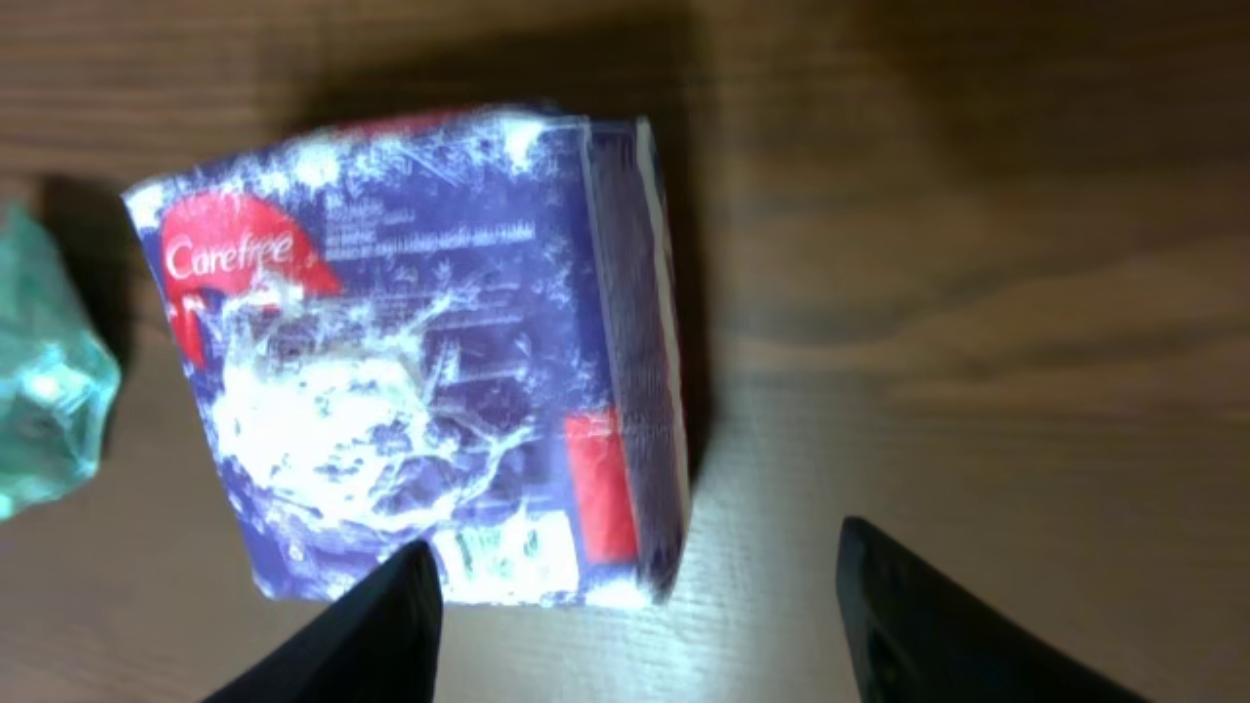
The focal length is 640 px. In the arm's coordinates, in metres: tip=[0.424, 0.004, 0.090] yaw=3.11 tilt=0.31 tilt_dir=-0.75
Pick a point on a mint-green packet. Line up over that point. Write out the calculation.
Mint-green packet: at (59, 364)
Going straight down, the gripper lands at: (698, 394)
Error right in the image ≈ -0.218 m
Error up in the image ≈ -0.001 m
Image right, in the arm's axes = (cos(yaw), sin(yaw)) = (cos(3.11), sin(3.11)) = (-1.000, 0.032)
Image up, in the arm's axes = (-sin(yaw), cos(yaw)) = (-0.032, -1.000)
Move = error right × image right + error up × image up = -0.218 × (-1.000, 0.032) + (-0.001) × (-0.032, -1.000) = (0.218, -0.006) m
Target = tip + move = (0.424, 0.004) + (0.218, -0.006) = (0.642, -0.002) m
Distance to move = √(0.218² + (-0.006)²) = 0.218 m
Lined up before moving (within 0.02 m)? 0.218 ≥ 0.02, so no
